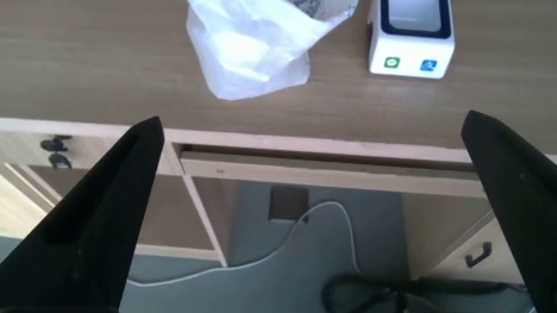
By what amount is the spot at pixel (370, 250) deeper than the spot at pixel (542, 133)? about 65.2 cm
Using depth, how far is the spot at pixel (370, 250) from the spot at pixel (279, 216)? about 27.8 cm
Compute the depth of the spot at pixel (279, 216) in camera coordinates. about 116.0 cm
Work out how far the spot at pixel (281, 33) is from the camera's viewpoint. about 36.6 cm
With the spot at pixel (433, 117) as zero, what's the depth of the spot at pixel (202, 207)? about 27.4 cm
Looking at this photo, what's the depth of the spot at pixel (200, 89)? about 49.5 cm
